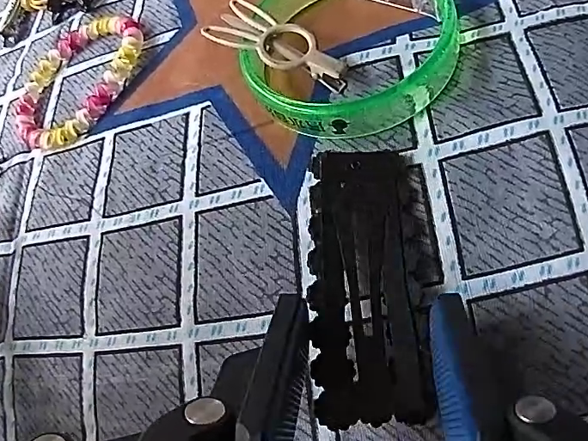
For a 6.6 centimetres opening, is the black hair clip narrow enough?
Yes
